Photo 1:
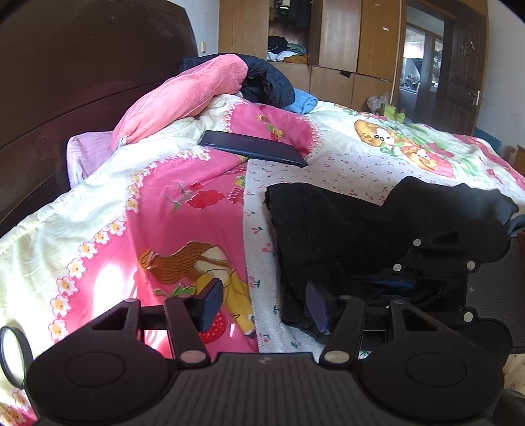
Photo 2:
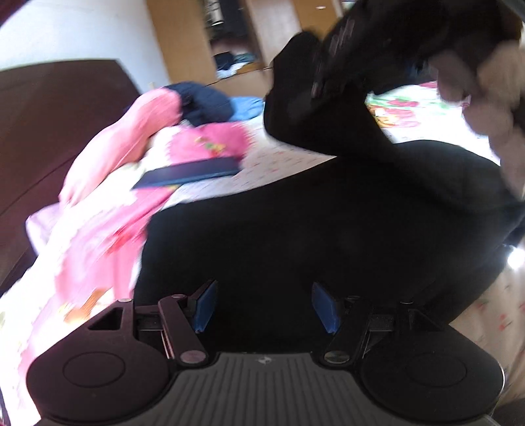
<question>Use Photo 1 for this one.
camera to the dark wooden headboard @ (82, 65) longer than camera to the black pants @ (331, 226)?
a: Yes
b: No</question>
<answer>a</answer>
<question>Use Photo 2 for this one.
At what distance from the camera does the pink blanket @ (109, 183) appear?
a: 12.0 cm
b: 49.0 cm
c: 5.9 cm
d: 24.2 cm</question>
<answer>b</answer>
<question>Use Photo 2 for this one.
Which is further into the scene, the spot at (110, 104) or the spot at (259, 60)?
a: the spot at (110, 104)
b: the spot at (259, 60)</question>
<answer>b</answer>
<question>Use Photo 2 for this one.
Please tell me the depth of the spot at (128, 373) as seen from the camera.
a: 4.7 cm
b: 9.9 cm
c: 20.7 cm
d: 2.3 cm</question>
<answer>a</answer>
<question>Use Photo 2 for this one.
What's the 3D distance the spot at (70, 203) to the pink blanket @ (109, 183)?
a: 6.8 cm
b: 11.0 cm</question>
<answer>b</answer>
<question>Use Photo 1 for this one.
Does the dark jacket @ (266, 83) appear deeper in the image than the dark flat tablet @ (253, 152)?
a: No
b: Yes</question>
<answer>b</answer>
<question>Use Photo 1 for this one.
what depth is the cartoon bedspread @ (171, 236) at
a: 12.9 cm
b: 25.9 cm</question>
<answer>b</answer>
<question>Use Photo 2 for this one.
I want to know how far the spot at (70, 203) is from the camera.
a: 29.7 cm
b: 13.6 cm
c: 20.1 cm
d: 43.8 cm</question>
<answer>d</answer>
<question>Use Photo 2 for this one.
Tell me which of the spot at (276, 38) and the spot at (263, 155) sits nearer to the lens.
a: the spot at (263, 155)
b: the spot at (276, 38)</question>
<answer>a</answer>
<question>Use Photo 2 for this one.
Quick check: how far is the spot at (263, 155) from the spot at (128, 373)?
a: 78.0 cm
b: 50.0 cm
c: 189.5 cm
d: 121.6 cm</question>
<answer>b</answer>
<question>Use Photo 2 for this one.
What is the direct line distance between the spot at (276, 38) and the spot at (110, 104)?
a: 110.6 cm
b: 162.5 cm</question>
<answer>b</answer>
